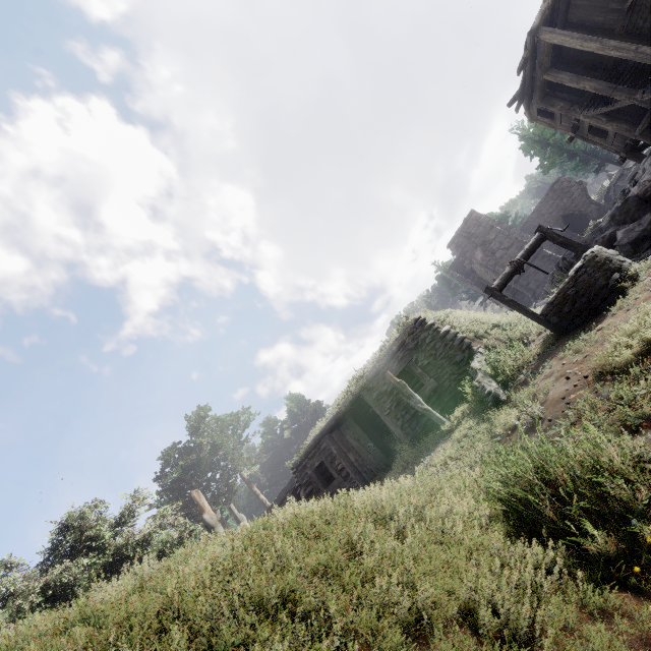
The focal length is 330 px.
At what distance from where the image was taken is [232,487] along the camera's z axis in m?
29.4

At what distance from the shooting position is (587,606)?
2.03 meters

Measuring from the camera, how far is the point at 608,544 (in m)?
2.35

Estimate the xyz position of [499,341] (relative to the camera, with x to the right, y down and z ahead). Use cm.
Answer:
(556, 50, 1038)

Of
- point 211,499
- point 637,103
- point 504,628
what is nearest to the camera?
point 504,628

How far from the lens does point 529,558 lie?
7.28ft

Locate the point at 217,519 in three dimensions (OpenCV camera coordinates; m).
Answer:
(-4.08, 7.30, 12.26)

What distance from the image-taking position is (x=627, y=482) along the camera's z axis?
2604mm

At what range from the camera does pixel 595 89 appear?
47.5ft

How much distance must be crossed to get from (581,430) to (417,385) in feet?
46.7

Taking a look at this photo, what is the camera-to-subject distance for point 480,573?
2.28 metres

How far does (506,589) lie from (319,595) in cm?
121

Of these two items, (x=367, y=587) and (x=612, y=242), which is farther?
(x=612, y=242)

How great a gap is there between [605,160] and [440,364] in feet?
110

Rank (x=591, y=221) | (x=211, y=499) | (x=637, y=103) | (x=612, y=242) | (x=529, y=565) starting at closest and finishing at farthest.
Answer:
(x=529, y=565)
(x=612, y=242)
(x=637, y=103)
(x=211, y=499)
(x=591, y=221)

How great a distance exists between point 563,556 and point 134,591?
124 inches

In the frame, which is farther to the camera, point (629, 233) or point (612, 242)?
point (612, 242)

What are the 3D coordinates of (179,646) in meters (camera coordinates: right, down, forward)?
(-0.72, 1.59, 1.61)

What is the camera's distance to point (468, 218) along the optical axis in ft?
104

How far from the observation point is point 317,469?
1420cm

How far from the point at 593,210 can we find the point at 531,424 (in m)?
32.2

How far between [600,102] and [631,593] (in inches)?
878
